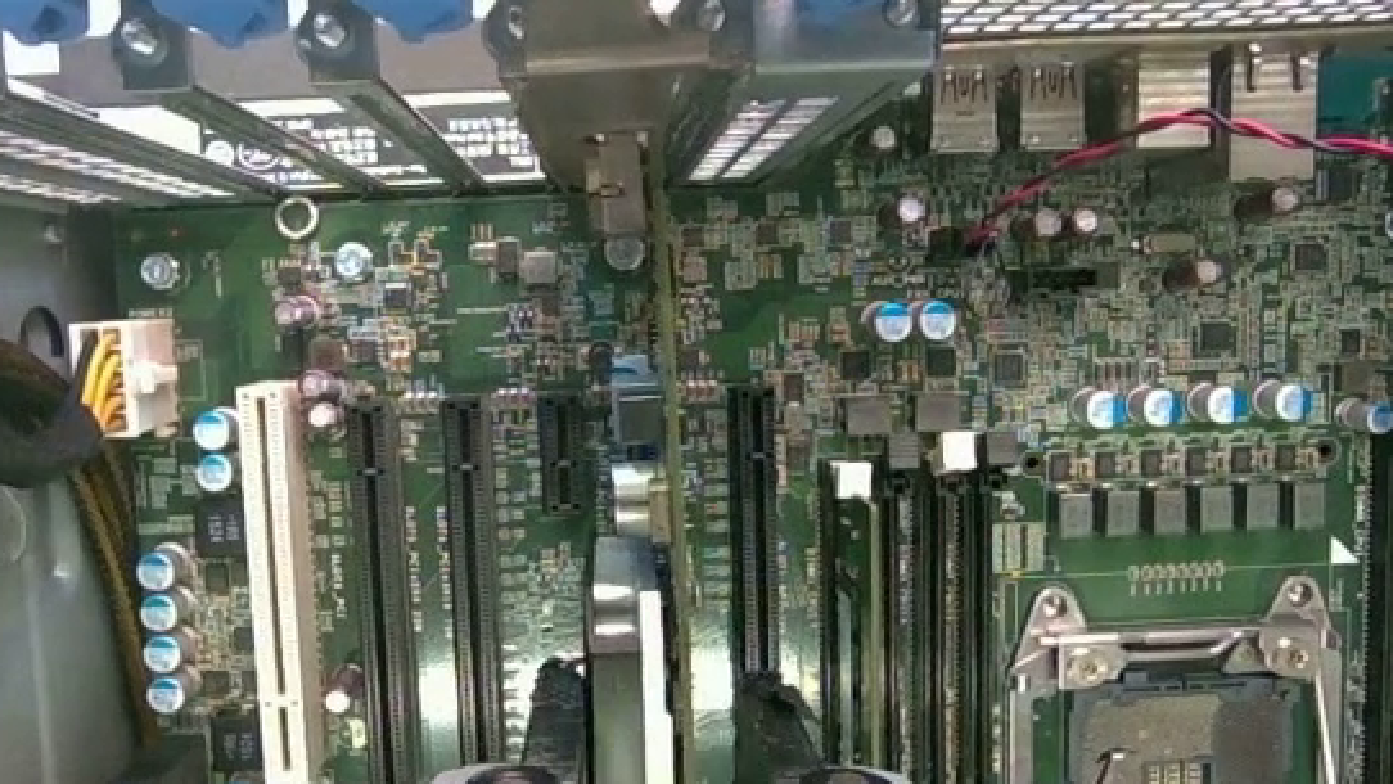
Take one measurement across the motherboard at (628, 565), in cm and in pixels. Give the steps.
Physical size ~ 26.7 cm
Edge pixels: (168, 603), (1370, 506)
Apparent size = sqrt((1370 - 168)**2 + (603 - 506)**2) = 1206 px
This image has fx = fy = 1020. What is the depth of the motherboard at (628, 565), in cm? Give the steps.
Depth = focal length * physical size / apparent size = 1020 * 26.7 / 1206 = 22.6 cm
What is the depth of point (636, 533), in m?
0.162
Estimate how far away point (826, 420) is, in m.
0.221
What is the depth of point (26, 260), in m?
0.197
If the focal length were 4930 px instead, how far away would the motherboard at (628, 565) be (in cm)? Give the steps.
Depth = focal length * physical size / apparent size = 4930 * 26.7 / 1206 = 109.1 cm
